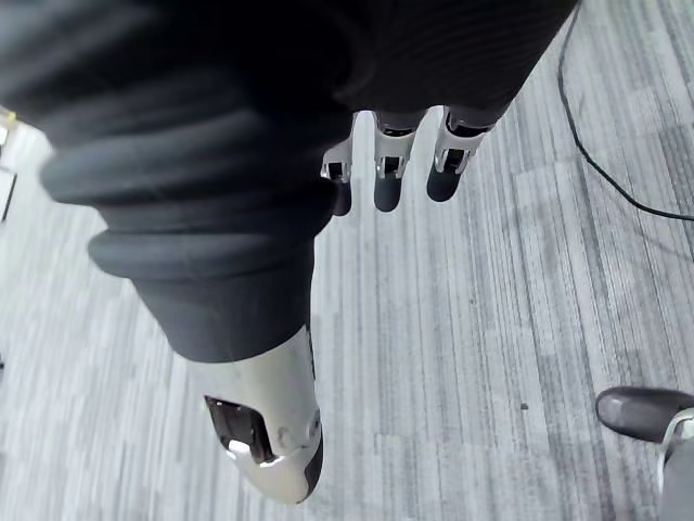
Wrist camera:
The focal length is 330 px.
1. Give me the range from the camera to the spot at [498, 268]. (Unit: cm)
59.6cm
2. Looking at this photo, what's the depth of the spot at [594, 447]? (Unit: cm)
46.8cm
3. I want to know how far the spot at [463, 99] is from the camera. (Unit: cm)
6.9cm
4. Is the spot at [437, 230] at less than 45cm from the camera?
no
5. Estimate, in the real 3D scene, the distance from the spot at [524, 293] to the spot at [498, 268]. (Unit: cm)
6.1cm
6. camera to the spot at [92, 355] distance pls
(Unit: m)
1.604m
